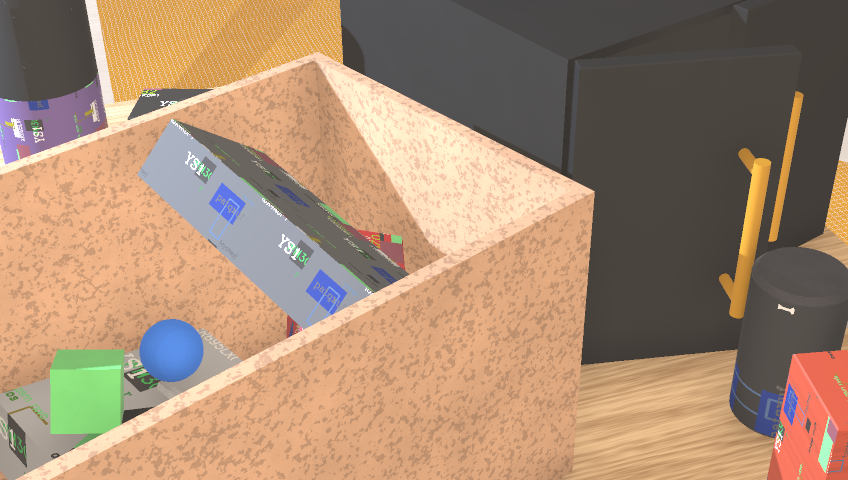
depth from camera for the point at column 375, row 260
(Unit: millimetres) The depth is 696 mm.
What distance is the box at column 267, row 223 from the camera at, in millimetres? It's roughly 662 mm from the lens.
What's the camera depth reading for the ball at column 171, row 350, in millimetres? That's 726 mm.
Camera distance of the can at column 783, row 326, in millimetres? About 759 mm from the camera.
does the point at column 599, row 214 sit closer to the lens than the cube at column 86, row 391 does no
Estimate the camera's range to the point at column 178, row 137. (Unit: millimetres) The depth is 704 mm.
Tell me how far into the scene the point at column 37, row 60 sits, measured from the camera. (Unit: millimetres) I'd estimate 899 mm.
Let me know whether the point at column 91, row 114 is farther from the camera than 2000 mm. no
